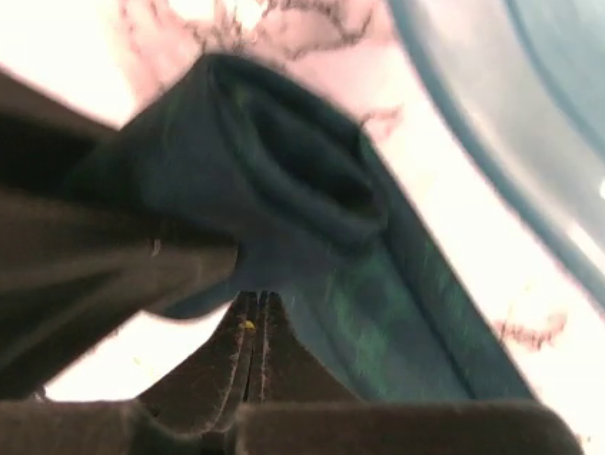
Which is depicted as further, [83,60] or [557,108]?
[83,60]

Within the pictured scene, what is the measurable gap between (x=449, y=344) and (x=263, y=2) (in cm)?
11.8

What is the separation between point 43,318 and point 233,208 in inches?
1.76

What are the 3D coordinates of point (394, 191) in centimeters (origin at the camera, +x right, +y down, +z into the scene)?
(2.7, -1.1, 16.6)

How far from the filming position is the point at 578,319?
160mm

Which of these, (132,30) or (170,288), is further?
(132,30)

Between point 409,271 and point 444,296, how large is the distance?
0.013 metres

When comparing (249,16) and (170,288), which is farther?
(249,16)

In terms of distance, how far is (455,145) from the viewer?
0.158 meters

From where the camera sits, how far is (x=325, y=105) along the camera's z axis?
15.3 cm

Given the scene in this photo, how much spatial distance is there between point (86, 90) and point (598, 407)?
198 millimetres

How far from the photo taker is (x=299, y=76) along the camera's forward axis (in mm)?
169

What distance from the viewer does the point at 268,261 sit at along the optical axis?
148mm

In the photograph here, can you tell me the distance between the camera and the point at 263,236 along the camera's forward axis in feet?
0.449

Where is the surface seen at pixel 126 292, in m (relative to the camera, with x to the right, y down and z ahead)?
(-0.040, 0.015, 0.126)

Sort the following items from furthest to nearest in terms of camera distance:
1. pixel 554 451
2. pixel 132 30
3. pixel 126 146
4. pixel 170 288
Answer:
pixel 132 30
pixel 170 288
pixel 126 146
pixel 554 451

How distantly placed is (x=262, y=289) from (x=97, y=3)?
4.47 inches

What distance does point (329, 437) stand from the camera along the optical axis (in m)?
0.032

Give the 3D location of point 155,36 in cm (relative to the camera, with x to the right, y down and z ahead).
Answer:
(-4.9, -6.3, 18.3)

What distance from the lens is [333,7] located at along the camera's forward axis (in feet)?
0.520

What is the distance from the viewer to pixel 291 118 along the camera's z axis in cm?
13.9

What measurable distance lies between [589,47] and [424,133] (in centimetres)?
4.5

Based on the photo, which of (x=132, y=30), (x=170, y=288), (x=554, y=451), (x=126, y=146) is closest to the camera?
(x=554, y=451)
